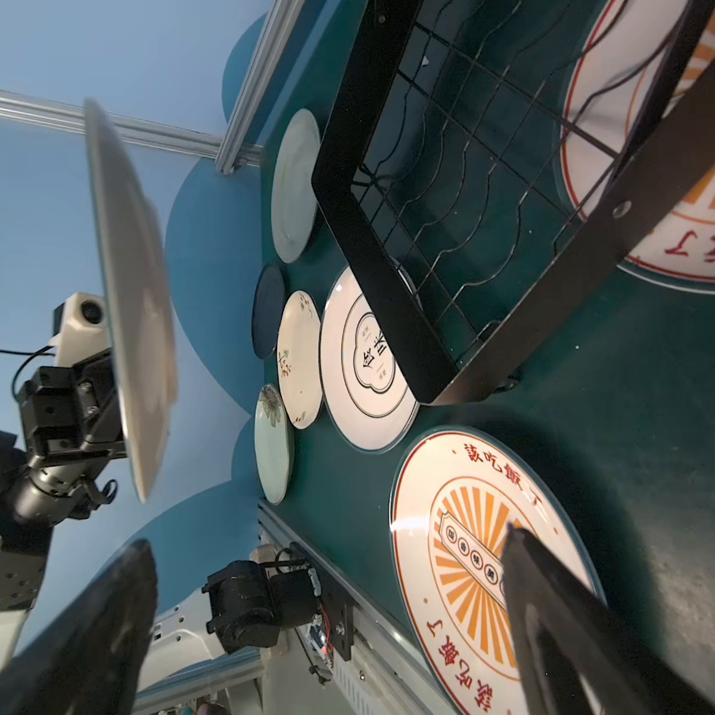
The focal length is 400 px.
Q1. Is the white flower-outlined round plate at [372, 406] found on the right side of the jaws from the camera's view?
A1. yes

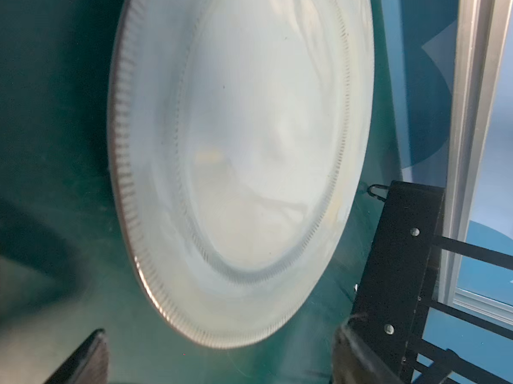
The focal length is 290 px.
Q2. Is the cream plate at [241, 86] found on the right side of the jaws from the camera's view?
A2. yes

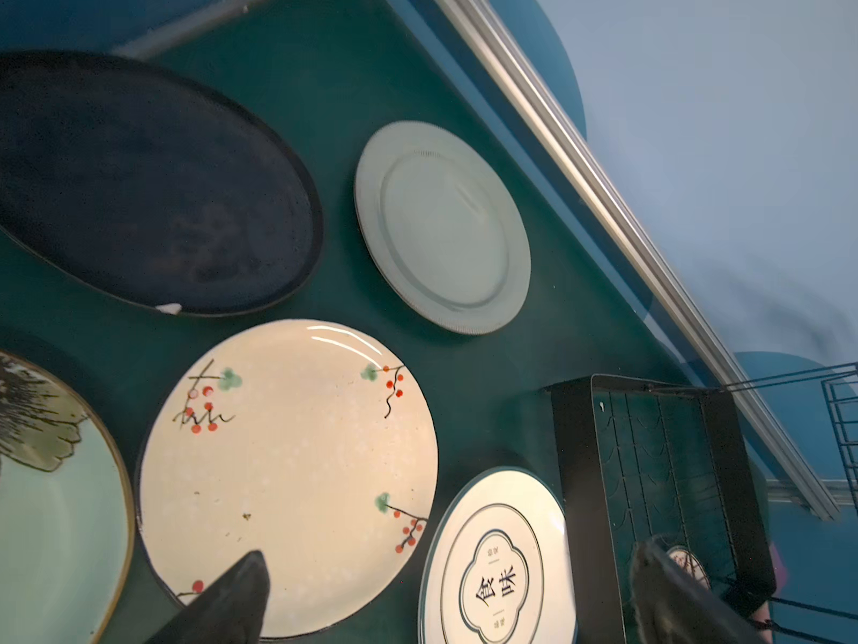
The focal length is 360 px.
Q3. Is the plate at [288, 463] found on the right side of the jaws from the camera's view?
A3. no

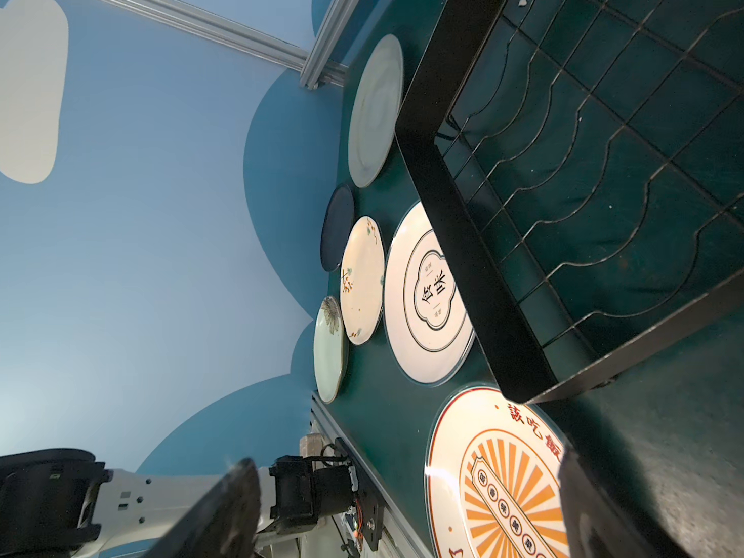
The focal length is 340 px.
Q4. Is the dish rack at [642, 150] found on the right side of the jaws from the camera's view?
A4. yes

